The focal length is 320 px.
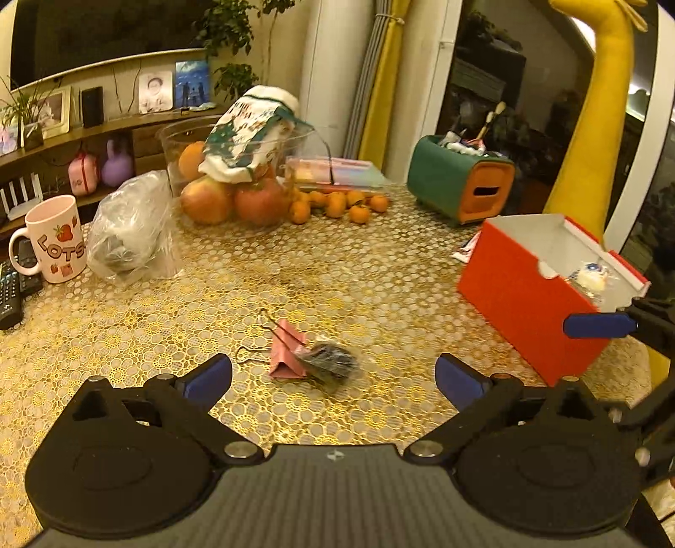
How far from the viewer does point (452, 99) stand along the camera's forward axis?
5.102 feet

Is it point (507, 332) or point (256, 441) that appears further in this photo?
point (507, 332)

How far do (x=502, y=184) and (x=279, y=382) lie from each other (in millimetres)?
570

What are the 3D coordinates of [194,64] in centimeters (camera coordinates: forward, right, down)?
(131.0, -76.7, -118.8)

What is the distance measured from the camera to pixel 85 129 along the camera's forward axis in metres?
1.07

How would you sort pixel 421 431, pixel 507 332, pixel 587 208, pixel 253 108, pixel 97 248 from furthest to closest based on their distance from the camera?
pixel 587 208
pixel 253 108
pixel 507 332
pixel 97 248
pixel 421 431

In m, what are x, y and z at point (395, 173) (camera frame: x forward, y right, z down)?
(1.728, 0.352, -0.619)

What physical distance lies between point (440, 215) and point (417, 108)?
3.881 ft

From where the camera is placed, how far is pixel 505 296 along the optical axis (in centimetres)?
33.9

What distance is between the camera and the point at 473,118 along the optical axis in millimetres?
1739

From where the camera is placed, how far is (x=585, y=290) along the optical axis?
1.128 ft

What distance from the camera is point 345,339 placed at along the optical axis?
0.32 m

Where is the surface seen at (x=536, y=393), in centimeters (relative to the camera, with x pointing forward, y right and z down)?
(7.8, 6.2, 3.5)

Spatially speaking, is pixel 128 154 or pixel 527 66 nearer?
pixel 128 154

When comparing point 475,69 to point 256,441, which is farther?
point 475,69

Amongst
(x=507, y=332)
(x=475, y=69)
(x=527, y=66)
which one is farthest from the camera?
(x=527, y=66)

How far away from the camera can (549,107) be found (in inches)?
71.96

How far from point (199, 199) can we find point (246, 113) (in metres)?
0.15

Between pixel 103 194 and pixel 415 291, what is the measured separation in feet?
4.98

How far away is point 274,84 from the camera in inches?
58.86

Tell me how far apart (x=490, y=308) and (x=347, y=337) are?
0.19 m

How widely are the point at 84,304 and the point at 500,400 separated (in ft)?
1.34

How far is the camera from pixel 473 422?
0.07 meters
